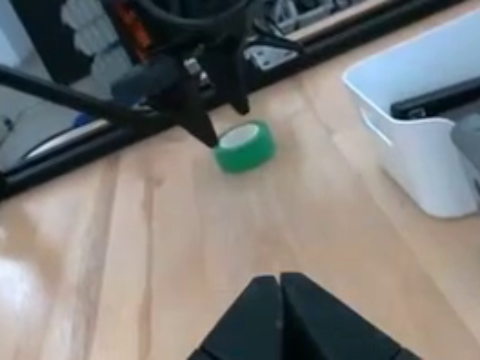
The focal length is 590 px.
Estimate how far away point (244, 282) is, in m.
0.426
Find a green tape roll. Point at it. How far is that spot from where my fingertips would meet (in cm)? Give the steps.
Where the fingertips would meet: at (276, 298), depth ~ 10.9 cm
Green tape roll: at (246, 148), depth ~ 57.1 cm
Ahead = object depth - fingertip depth = 57.1 - 10.9 = 46.2 cm
Right of the fingertips ~ 1.6 cm
Down from the fingertips ~ -6.6 cm
Total distance = sqrt(ahead**2 + right**2 + down**2) = sqrt(46.2**2 + 1.6**2 + (-6.6)**2) = 46.7 cm
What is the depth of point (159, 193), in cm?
61.4
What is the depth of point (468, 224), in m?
0.382
